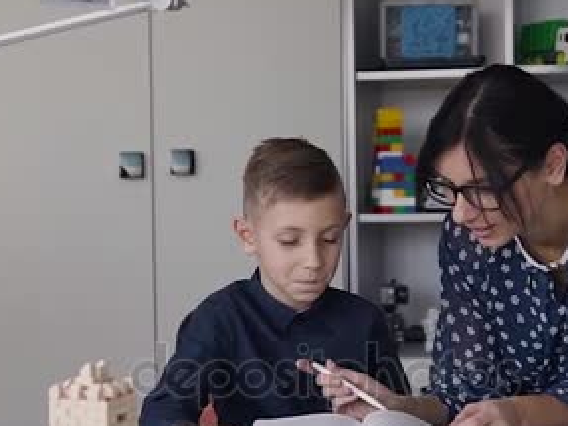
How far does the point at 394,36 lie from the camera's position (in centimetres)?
292

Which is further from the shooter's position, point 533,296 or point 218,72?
point 218,72

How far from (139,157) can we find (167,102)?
0.15 m

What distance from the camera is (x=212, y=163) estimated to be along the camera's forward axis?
2904mm

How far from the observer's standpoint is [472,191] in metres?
1.57

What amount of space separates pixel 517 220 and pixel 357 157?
1287mm

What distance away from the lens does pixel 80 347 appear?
2.98 metres

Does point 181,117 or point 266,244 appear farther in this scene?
point 181,117

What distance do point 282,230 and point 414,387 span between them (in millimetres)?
1243

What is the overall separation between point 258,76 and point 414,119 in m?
0.51

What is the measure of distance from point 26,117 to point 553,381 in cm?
176

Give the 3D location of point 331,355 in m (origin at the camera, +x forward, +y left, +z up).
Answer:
(1.72, -0.07, -0.21)

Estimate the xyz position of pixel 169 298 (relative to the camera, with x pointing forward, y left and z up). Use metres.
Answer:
(2.94, 0.28, -0.21)

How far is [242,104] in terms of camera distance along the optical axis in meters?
2.89

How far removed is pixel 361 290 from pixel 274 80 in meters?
0.55

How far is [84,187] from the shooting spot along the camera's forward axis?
2.97 meters

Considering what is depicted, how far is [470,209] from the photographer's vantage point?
1.57 meters

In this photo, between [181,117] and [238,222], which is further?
[181,117]

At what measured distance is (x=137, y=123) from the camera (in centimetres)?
294

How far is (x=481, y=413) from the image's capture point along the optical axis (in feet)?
4.32

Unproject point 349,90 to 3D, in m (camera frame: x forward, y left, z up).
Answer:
(2.85, -0.16, 0.29)
